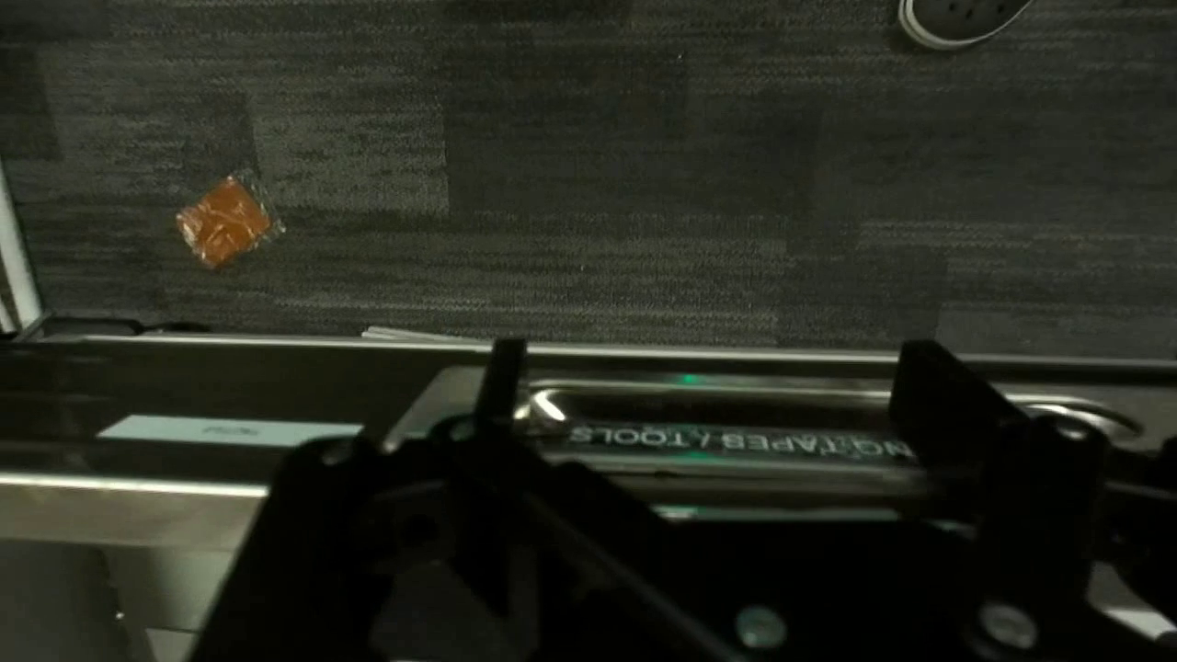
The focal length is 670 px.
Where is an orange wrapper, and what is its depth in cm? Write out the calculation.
Pixel: (225, 222)
Opposite edges: (204, 196), (245, 252)
Size in pixels = sqrt((245 - 204)**2 + (252 - 196)**2) = 69 px
Actual size ~ 11.9 cm
Depth = focal length * actual size / size in pixels = 670 * 11.9 / 69 = 115.6 cm
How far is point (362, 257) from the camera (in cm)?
119.7
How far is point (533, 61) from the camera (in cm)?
106.8
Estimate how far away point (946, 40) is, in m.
0.994
